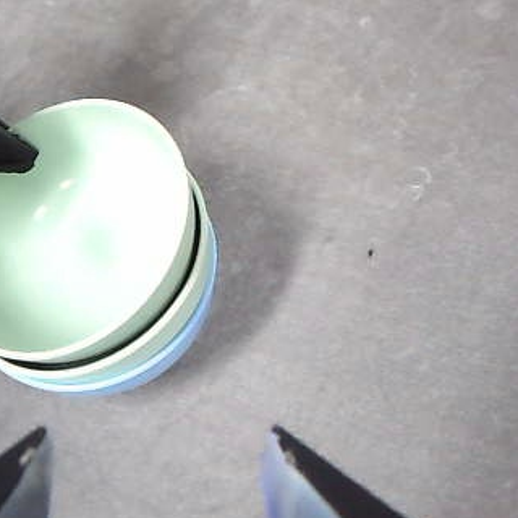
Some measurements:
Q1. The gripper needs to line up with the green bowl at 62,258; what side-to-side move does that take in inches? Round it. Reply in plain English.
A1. With respect to the gripper tips, the lateral displacement of the green bowl at 62,258 is 2in to the left.

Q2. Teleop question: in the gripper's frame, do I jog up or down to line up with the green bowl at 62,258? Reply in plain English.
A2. In the end effector's frame, the vertical direction toward the green bowl at 62,258 is down.

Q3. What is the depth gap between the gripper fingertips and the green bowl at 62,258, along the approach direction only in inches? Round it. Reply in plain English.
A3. In the pointing direction, the distance still to close between the jaws and the green bowl at 62,258 is 11in.

